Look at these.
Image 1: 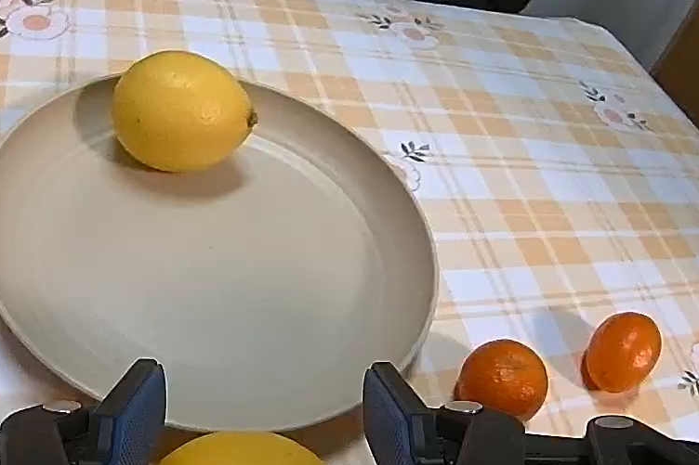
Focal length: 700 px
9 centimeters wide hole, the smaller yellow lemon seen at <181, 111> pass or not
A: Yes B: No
A
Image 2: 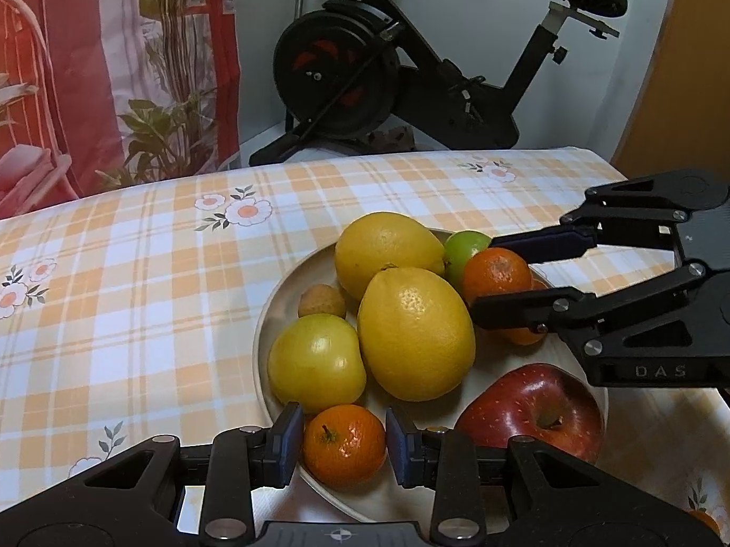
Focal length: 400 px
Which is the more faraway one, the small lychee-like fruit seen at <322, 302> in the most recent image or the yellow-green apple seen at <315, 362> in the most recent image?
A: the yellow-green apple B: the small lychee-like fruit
B
